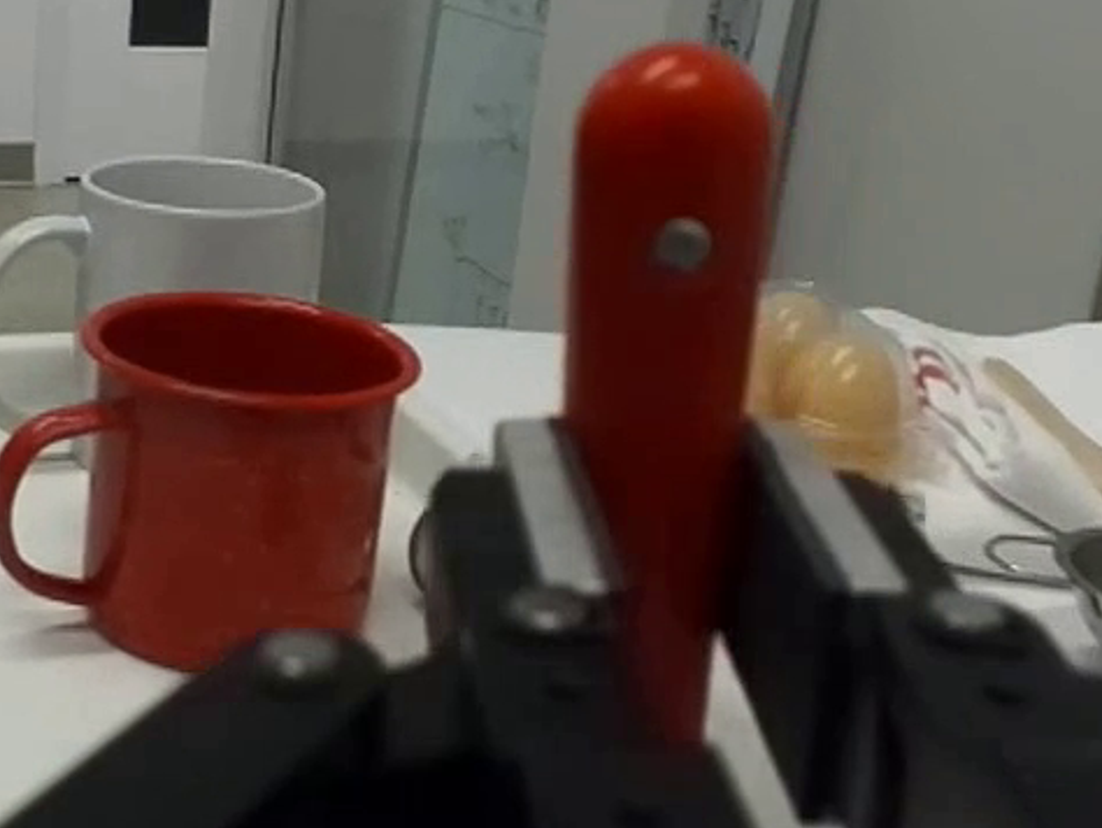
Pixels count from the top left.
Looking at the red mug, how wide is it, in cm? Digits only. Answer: 9.6
